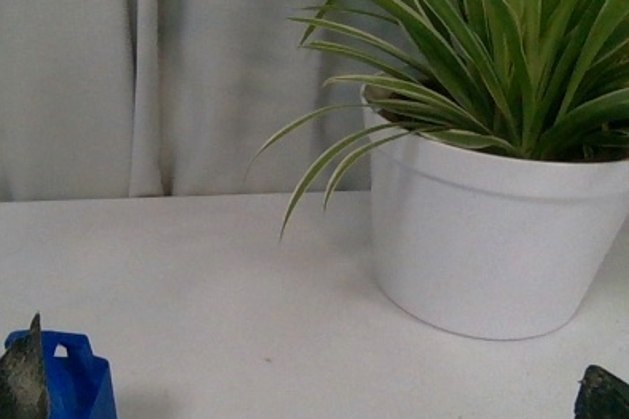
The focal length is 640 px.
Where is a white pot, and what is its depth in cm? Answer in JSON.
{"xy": [500, 225], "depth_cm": 34.7}
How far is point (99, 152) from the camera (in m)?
0.54
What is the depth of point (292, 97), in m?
0.53
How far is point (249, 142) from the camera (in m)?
0.55
